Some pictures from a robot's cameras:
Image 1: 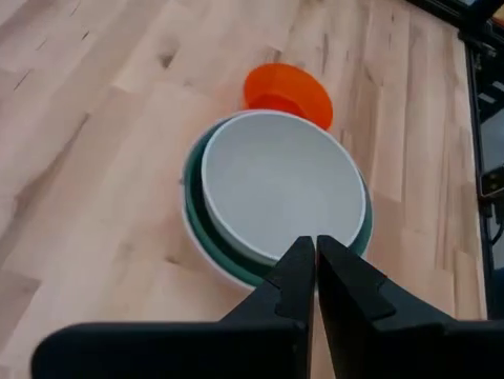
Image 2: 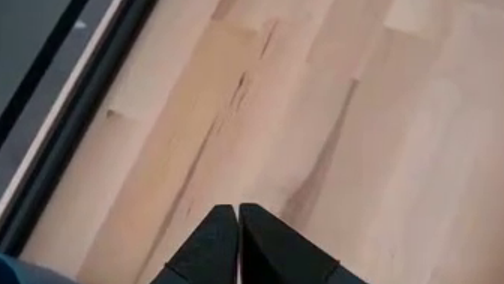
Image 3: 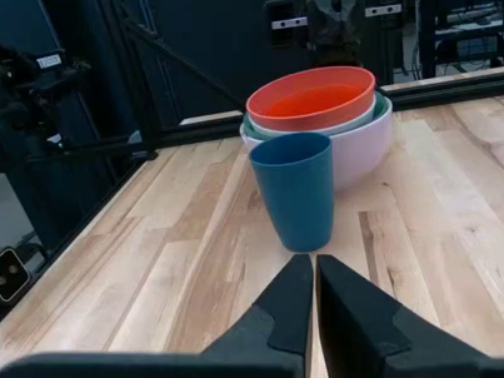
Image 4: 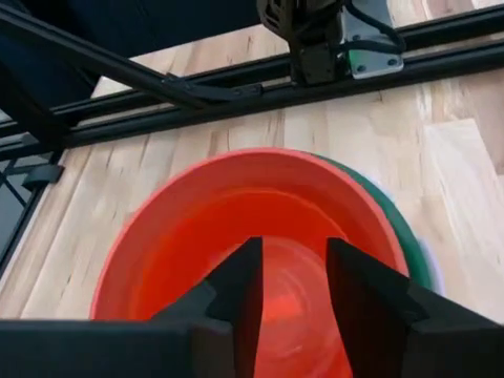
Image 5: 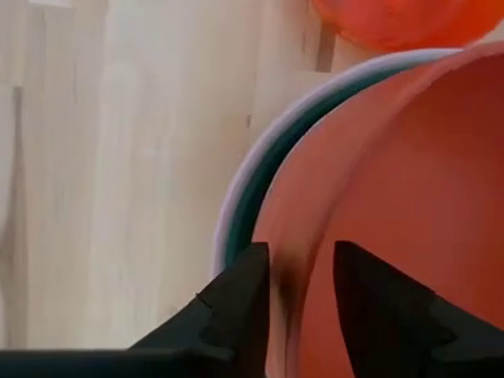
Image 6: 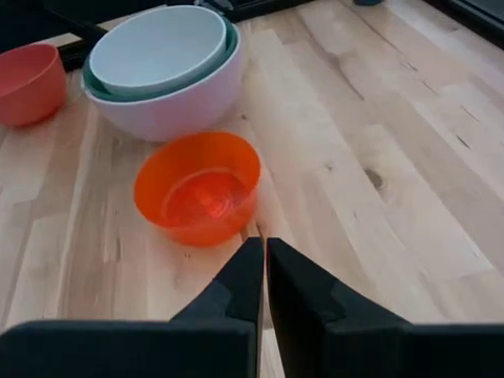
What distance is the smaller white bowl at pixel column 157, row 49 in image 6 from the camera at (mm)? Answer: 410
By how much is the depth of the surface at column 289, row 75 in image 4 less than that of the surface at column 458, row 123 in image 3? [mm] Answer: 207
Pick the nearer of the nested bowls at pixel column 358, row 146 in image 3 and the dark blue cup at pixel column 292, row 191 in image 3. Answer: dark blue cup
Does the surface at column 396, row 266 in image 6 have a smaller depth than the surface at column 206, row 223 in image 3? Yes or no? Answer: Yes
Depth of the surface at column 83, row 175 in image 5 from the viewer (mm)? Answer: 255
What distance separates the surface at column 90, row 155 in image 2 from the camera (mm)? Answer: 381
